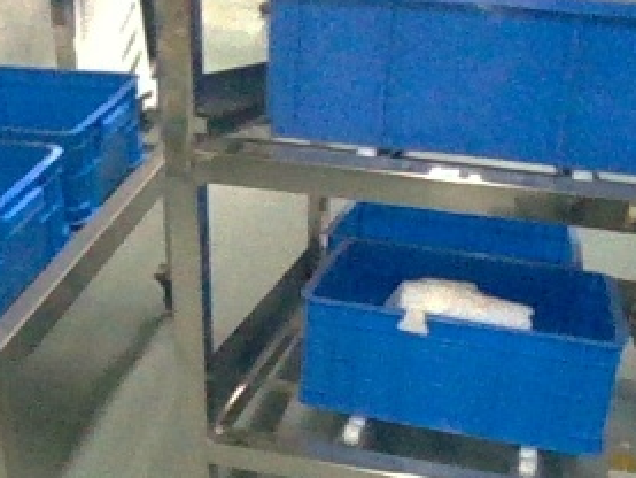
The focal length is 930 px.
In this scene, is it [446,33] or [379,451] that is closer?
[446,33]

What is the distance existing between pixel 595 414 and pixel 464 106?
45.7 centimetres

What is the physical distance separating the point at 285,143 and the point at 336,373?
0.363 metres

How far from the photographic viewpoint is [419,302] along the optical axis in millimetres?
1217

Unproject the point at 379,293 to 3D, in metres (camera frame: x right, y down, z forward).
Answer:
(0.099, 0.088, 1.495)

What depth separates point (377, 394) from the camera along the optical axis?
126.3 centimetres

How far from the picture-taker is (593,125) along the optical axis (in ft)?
3.227

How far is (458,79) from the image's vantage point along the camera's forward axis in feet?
3.281

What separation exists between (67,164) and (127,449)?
51.0cm

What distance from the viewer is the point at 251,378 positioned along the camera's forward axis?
1.440 metres

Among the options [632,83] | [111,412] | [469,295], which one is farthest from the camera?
[111,412]

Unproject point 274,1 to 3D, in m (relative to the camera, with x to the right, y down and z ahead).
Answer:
(-0.048, -0.257, 1.026)

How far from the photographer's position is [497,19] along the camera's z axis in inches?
38.14

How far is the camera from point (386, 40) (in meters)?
1.005

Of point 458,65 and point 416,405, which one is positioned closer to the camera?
point 458,65

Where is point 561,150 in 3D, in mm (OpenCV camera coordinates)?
(258, -93, 997)

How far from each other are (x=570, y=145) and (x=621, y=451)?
72.8cm

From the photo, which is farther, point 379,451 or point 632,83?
point 379,451

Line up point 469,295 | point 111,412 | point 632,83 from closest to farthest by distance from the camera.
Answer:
point 632,83 → point 469,295 → point 111,412

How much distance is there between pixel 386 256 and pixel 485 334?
12.96 inches

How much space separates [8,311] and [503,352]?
0.670 meters

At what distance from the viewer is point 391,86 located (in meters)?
1.020

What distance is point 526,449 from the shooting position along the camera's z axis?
1235 mm
